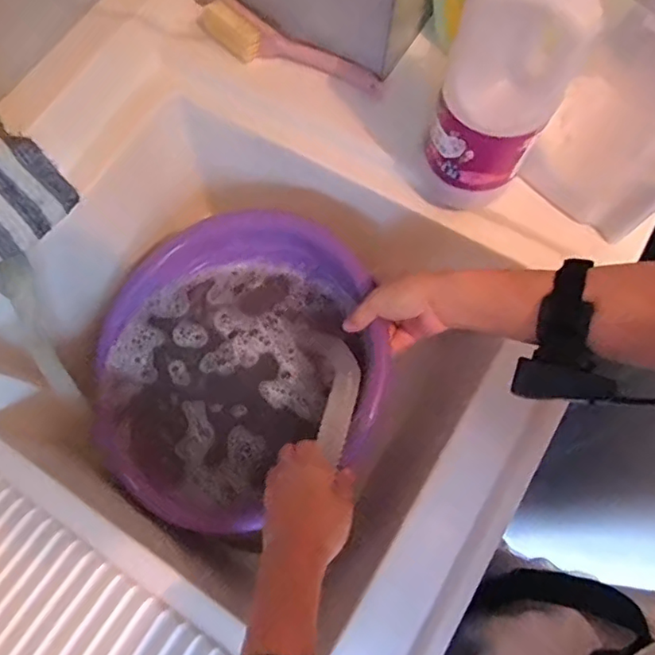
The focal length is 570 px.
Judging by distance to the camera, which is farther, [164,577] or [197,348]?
[197,348]

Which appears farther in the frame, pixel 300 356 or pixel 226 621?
pixel 300 356

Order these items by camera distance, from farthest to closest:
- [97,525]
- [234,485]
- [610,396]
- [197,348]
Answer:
[197,348]
[234,485]
[97,525]
[610,396]

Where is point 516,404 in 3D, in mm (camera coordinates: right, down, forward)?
(163, 67, 504)

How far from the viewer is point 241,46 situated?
2.046ft

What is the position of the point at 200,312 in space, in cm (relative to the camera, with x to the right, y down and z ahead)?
(-15.1, -1.7, 66.1)

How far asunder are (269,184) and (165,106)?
0.484 ft

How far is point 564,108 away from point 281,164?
0.970ft

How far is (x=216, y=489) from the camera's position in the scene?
0.580 m

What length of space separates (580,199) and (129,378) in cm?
50.6

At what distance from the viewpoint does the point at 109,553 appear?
486 mm

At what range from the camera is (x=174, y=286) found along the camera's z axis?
665 mm

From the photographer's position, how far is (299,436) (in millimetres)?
617

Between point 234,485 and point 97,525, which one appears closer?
point 97,525

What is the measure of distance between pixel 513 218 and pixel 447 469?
26.4 centimetres

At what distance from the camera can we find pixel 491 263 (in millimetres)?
600

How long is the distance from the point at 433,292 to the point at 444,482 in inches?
6.71

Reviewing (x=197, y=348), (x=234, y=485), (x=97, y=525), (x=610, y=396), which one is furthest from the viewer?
(x=197, y=348)

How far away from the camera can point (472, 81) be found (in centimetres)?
46.1

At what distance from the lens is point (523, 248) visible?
0.587m

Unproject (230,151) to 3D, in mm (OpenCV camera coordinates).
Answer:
(-116, -209, 671)

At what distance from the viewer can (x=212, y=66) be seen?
0.628 meters

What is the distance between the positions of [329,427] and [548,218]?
0.305 metres
